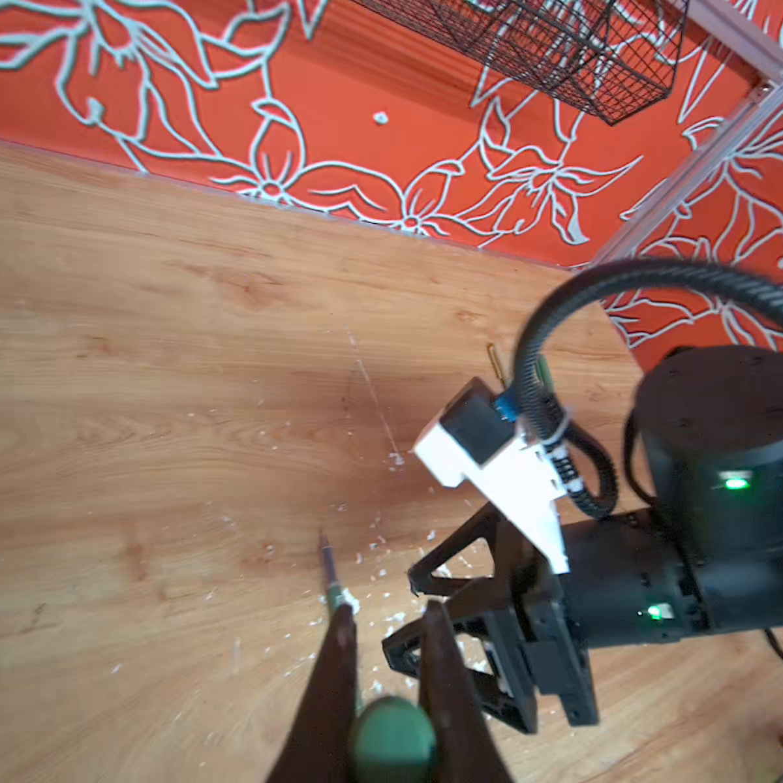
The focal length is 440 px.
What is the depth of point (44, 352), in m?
0.367
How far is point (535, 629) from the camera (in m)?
0.203
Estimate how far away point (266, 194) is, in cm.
60.9
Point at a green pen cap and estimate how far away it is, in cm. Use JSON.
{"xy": [393, 735], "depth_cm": 6.2}
